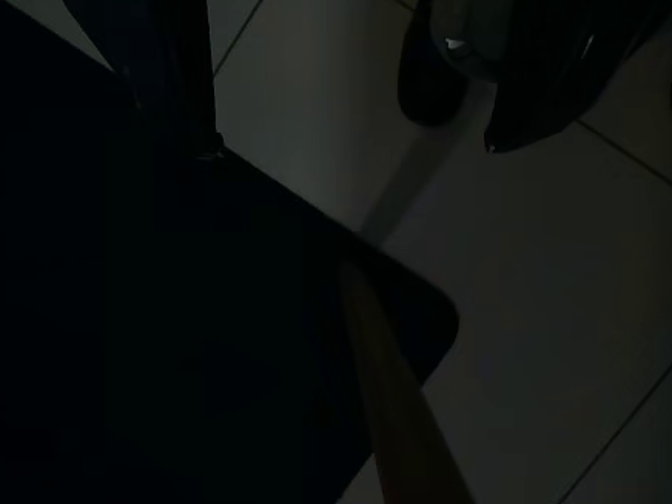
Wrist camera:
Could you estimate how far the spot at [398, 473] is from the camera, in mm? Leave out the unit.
370
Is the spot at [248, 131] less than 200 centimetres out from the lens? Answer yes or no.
Yes.
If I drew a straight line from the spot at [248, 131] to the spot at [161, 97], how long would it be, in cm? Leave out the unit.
59.5
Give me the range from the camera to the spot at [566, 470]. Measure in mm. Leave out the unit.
717
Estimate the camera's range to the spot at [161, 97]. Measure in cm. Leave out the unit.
8.5
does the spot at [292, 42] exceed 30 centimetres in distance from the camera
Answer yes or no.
Yes.
